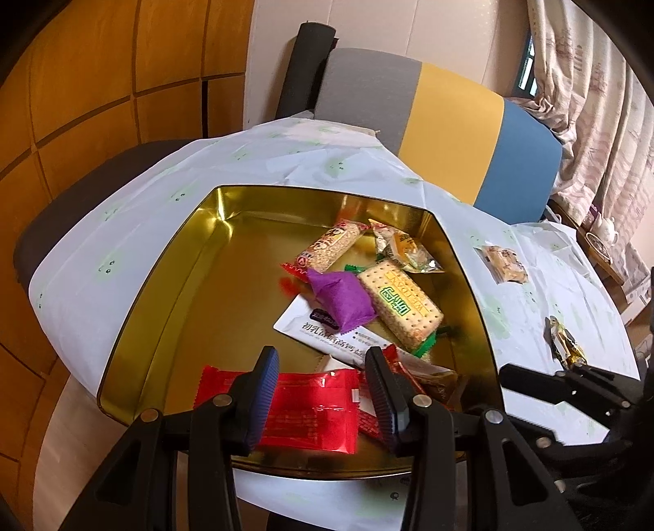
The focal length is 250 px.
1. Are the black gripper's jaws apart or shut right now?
Open, jaws apart
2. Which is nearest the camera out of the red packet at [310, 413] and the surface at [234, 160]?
red packet at [310, 413]
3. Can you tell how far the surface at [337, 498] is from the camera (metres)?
0.128
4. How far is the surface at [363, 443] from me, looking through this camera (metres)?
0.155
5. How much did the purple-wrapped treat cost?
I can't tell its price from the photo.
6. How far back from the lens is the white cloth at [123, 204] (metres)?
0.312
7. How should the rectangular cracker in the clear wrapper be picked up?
Gently, so it doesn't crumble
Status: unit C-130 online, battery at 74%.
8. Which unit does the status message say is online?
The unit online is C-130.
